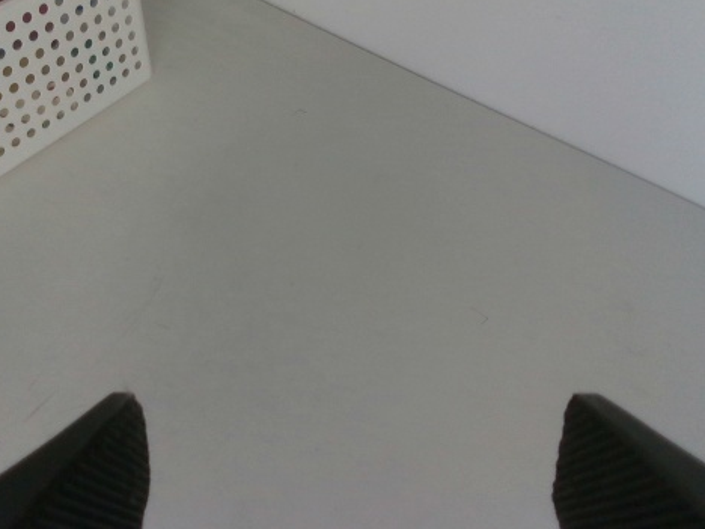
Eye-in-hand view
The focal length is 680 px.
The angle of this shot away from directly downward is 39 degrees.
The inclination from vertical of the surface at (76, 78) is 6 degrees.
